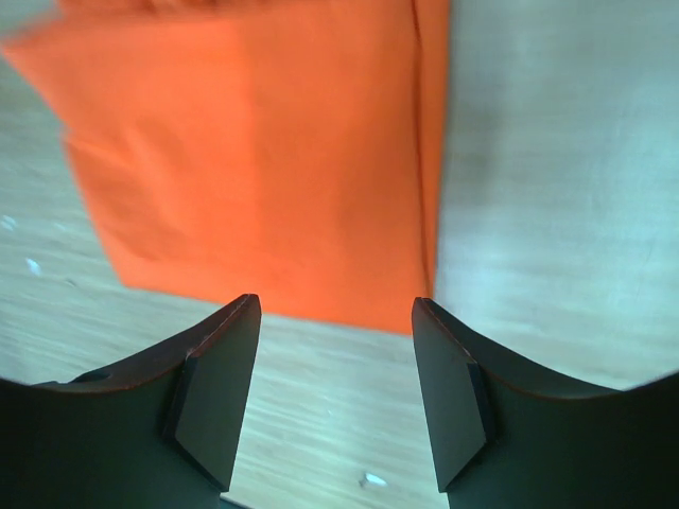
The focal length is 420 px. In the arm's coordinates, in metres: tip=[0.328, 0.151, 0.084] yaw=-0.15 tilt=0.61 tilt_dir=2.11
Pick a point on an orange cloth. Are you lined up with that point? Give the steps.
Orange cloth: pixel (253, 142)
Going straight down, the gripper lands at: (391, 239)
Error right in the image ≈ -0.071 m
Error up in the image ≈ 0.044 m
Image right, in the arm's axes = (cos(yaw), sin(yaw)) = (cos(-0.15), sin(-0.15)) = (0.989, -0.149)
Image up, in the arm's axes = (-sin(yaw), cos(yaw)) = (0.149, 0.989)
Move = error right × image right + error up × image up = -0.071 × (0.989, -0.149) + 0.044 × (0.149, 0.989) = (-0.064, 0.054) m
Goal = tip + move = (0.328, 0.151) + (-0.064, 0.054) = (0.264, 0.205) m
Distance to move = √((-0.064)² + 0.054²) = 0.084 m
Lined up (within 0.02 m)? 0.084 ≥ 0.02, so no
